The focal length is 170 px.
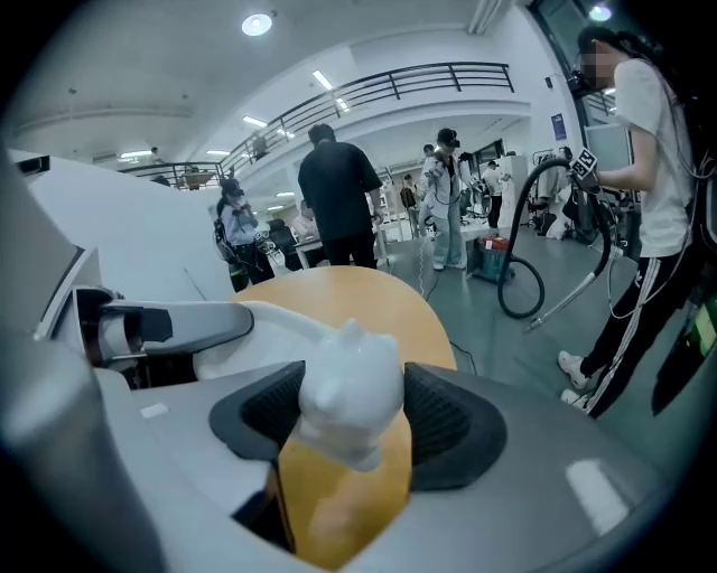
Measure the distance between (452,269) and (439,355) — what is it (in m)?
1.833

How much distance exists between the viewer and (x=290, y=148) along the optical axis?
2.698 metres

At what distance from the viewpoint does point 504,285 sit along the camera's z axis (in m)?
1.190

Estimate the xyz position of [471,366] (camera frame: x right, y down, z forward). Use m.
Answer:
(0.594, 0.444, 0.733)

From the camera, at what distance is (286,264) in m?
2.243

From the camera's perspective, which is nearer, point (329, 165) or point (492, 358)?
point (492, 358)

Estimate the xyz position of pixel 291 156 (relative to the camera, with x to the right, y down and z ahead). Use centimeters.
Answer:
(-134.5, -257.6, 284.6)

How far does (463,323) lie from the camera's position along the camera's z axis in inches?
40.10

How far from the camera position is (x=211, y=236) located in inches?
89.12

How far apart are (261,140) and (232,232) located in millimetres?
3619

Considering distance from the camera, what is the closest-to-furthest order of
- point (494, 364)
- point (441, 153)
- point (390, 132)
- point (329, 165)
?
point (494, 364)
point (329, 165)
point (441, 153)
point (390, 132)

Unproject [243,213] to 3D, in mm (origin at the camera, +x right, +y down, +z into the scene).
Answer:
(-1032, -624, 1295)

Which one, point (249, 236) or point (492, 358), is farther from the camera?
point (249, 236)

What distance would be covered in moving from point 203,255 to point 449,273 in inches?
136.30

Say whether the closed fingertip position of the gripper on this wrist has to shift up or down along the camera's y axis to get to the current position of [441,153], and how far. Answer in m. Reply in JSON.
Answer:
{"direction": "up", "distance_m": 1.250}

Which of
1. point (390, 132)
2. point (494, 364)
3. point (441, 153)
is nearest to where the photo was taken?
point (494, 364)

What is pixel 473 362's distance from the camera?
29.58 inches

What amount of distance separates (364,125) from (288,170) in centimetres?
178.4

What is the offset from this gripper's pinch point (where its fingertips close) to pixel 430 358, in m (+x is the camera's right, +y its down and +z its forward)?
(0.096, 0.040, 0.079)

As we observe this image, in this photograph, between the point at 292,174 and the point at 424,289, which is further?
the point at 292,174

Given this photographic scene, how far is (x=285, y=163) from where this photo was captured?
9.713ft

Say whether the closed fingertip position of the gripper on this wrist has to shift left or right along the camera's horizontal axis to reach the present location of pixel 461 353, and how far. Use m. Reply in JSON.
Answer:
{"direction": "right", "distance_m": 0.594}

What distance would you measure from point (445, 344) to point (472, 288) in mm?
1445

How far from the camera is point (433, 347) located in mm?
199

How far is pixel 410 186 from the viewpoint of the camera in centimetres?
307.5

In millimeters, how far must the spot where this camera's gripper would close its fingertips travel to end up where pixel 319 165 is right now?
1230

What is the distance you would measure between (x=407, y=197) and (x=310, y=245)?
251.3cm
